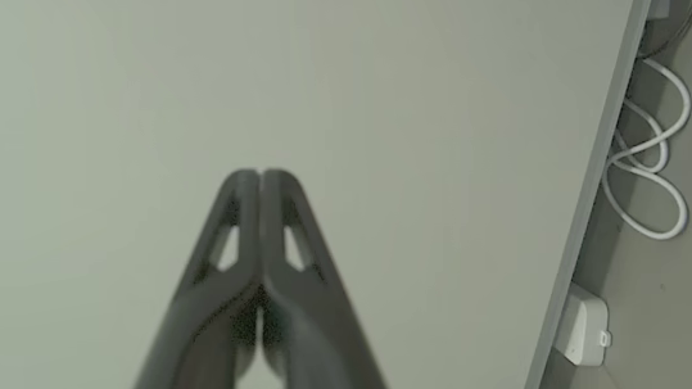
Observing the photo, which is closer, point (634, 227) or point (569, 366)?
point (634, 227)

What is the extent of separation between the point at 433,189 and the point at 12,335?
22.27 inches

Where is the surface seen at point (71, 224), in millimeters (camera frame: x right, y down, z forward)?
(-326, 36, 711)

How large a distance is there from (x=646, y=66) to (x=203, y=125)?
543mm

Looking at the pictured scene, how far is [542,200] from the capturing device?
2.618ft

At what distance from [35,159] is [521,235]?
1.941 ft

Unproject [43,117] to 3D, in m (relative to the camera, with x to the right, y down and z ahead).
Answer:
(-0.331, -0.083, 0.645)

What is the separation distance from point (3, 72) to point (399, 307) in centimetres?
55.8

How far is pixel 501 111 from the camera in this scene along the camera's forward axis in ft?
2.397

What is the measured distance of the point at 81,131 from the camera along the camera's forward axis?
0.660 meters

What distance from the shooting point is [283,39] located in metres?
0.649

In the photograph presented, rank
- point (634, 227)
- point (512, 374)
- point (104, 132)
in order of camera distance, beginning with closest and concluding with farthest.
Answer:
1. point (104, 132)
2. point (634, 227)
3. point (512, 374)

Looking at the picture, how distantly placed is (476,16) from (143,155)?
394 millimetres

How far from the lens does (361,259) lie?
797mm

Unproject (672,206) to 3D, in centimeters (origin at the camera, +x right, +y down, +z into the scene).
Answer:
(37.0, 1.2, 76.6)

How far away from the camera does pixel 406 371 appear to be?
2.942 feet

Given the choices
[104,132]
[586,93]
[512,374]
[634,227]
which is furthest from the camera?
[512,374]

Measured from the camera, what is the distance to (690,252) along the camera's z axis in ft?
2.435

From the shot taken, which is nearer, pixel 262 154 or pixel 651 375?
pixel 262 154

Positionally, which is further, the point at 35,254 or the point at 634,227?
the point at 634,227

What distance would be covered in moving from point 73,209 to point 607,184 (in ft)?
2.259

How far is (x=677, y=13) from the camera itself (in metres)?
0.745

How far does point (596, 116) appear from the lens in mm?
754
